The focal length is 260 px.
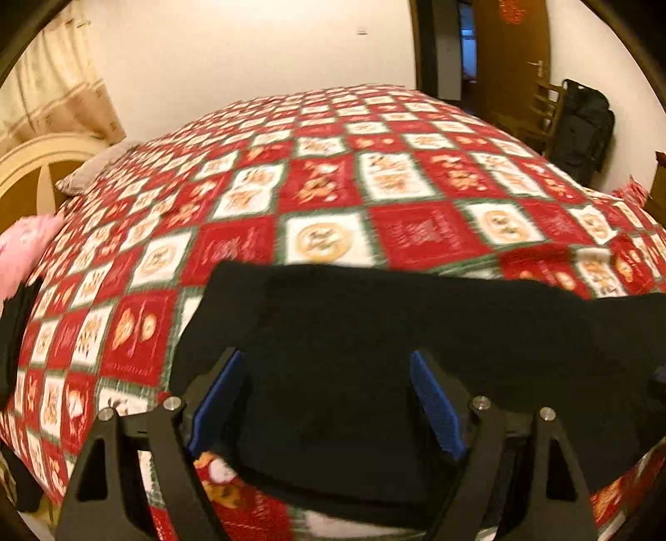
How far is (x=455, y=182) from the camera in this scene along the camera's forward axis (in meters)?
0.266

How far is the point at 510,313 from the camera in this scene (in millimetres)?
131

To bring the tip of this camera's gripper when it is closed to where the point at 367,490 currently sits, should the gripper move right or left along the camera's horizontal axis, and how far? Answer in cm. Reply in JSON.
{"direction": "right", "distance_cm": 2.1}

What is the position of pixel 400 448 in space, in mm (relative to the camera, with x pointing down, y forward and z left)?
(82, 104, -37)

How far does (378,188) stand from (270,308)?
19.9cm

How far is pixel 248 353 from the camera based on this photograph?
0.137 meters

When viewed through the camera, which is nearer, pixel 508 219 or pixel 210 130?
pixel 508 219

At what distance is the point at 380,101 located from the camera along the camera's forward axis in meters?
0.583

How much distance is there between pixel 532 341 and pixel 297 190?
281 millimetres

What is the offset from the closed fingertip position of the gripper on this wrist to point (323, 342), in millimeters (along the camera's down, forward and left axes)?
(-3, 7, 1)

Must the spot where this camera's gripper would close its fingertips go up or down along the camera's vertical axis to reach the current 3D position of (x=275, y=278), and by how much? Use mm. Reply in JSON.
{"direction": "up", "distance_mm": 39}

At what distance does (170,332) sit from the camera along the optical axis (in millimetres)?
178

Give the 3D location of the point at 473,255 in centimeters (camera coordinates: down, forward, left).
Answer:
(-2.4, 18.8, -12.5)

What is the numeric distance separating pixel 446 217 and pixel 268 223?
18.1 centimetres

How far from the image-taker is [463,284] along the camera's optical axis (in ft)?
0.505

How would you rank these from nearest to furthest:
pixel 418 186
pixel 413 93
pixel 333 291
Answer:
pixel 333 291 < pixel 418 186 < pixel 413 93

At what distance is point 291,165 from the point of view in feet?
1.122

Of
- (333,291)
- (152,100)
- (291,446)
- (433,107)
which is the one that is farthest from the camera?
(152,100)

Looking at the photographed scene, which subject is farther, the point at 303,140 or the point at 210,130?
the point at 210,130

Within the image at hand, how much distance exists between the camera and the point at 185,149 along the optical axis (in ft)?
1.937

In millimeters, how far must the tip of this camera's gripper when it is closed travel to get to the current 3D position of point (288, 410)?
37

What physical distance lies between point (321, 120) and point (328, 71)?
5.322 feet

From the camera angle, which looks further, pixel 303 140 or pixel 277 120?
pixel 277 120

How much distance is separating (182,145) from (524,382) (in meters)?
0.937

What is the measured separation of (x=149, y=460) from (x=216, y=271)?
152 mm

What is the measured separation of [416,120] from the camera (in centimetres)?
44.5

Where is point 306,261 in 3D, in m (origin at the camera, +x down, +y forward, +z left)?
(-0.019, 0.212, 0.016)
